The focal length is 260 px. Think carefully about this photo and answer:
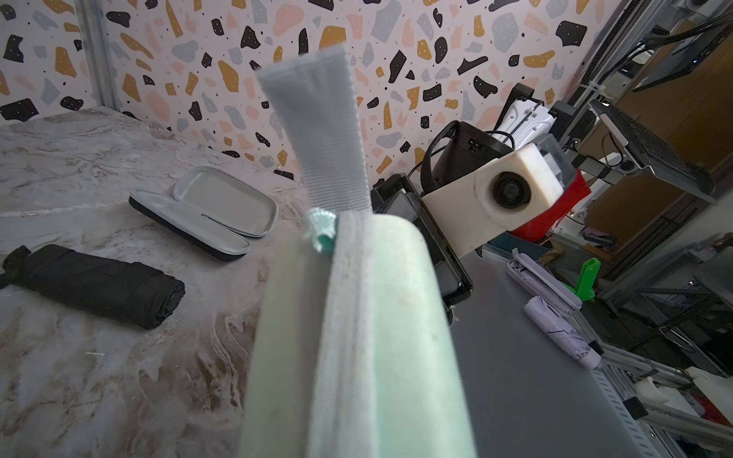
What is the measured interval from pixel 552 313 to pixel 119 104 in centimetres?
112.0

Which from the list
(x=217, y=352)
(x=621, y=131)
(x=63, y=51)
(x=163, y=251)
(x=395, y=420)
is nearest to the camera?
(x=395, y=420)

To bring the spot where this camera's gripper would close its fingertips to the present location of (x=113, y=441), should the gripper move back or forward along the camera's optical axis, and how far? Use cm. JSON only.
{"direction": "forward", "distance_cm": 13.1}

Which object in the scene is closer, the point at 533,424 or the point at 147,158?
the point at 533,424

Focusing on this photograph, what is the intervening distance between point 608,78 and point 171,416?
85.6 centimetres

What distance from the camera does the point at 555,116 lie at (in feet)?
1.180

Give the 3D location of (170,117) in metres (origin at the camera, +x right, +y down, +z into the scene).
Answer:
(-0.488, -0.288, 0.655)

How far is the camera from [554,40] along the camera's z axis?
0.520 metres

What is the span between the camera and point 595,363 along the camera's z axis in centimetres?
49.2

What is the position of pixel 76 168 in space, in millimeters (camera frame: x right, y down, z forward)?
(-489, -112, 439)

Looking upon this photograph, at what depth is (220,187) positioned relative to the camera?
486 millimetres

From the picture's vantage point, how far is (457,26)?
1.714 ft

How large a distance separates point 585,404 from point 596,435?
0.050 meters

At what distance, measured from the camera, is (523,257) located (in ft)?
2.230

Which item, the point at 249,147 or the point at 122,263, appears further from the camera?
the point at 249,147

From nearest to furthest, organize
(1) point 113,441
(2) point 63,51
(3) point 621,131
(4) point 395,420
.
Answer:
(4) point 395,420
(1) point 113,441
(3) point 621,131
(2) point 63,51

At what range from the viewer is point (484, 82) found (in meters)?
0.568

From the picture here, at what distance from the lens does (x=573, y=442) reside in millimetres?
390

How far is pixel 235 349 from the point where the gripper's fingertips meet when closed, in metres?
0.285

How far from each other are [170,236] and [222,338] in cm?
19.5

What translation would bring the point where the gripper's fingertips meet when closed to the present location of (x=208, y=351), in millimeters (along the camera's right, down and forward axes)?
(-184, 76, 212)

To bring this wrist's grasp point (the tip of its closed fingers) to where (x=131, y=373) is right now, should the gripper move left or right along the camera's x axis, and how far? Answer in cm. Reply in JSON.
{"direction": "left", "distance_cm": 23.9}

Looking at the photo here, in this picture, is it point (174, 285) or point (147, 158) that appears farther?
point (147, 158)

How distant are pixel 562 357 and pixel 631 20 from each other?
611 millimetres

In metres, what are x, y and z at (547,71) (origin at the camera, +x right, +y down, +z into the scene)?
(0.397, -0.333, 0.549)

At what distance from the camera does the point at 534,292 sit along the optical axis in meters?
0.640

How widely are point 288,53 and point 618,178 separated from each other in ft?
2.703
